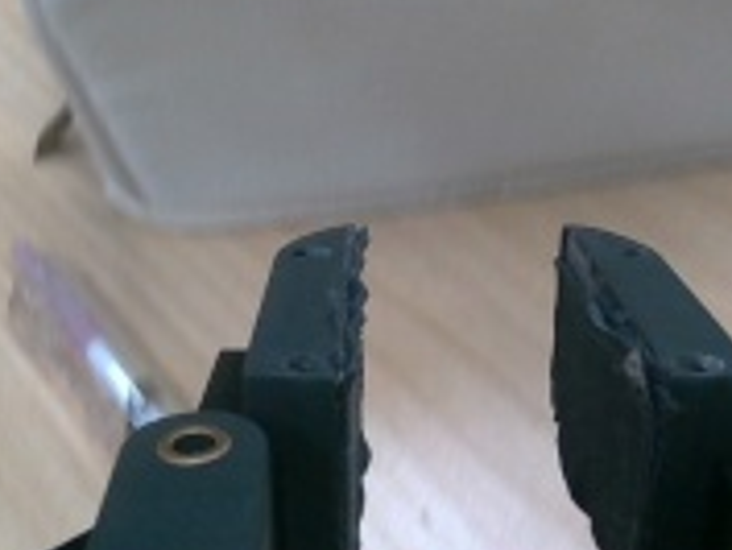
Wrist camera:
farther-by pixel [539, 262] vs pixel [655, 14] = 1.6 in.
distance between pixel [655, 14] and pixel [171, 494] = 5.7 in.
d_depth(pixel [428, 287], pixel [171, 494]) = 5.7 in.
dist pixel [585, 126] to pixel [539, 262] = 1.3 in.
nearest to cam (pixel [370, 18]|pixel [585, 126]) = Pixel [370, 18].
